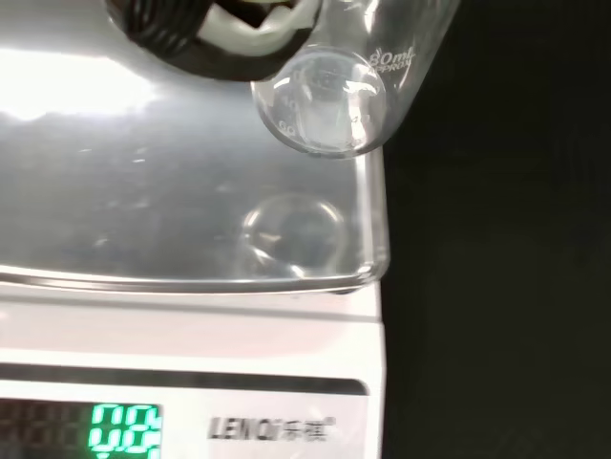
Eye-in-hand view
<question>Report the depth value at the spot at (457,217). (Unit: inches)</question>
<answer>10.0 in</answer>
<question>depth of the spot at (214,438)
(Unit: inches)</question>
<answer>8.3 in</answer>
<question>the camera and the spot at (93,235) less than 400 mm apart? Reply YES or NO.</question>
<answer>YES</answer>
